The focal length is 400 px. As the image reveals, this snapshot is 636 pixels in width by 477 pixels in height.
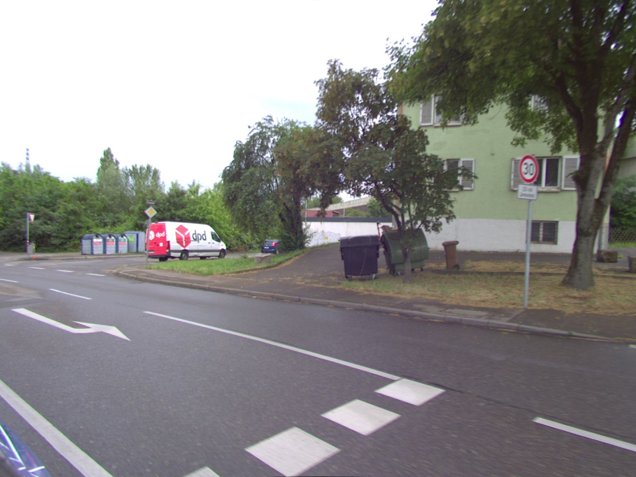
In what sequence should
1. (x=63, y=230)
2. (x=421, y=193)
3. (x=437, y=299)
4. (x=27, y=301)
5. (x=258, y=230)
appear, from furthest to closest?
(x=63, y=230) → (x=258, y=230) → (x=421, y=193) → (x=27, y=301) → (x=437, y=299)

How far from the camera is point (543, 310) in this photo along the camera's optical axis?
26.6 feet

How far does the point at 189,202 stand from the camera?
4275 centimetres

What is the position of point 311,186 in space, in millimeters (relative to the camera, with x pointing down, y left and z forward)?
(-1451, 186, 11344)

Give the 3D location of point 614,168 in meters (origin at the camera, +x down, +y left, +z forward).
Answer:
(-1.56, -6.80, 9.09)

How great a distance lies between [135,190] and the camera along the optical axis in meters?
44.4

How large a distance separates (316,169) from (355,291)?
363 cm

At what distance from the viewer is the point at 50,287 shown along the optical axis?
13.5 m

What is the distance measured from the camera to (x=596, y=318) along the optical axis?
24.1 feet

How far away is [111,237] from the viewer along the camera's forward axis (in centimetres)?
3336

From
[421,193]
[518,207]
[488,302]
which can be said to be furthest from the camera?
[518,207]

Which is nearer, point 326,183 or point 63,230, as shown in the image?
point 326,183

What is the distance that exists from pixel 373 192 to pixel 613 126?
24.1ft

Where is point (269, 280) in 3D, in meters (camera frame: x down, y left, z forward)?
(1.46, 1.75, 14.30)

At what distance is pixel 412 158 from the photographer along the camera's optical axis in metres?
12.7

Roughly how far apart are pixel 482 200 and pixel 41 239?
131 ft

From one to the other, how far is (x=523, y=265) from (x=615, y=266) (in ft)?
8.60

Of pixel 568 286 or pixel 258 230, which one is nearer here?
pixel 568 286

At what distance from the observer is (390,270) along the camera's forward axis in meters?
13.1

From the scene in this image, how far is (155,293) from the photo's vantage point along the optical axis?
12.5 meters

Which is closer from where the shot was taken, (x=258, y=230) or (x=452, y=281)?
(x=452, y=281)

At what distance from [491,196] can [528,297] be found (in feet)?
31.4

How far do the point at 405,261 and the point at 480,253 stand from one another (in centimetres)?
702
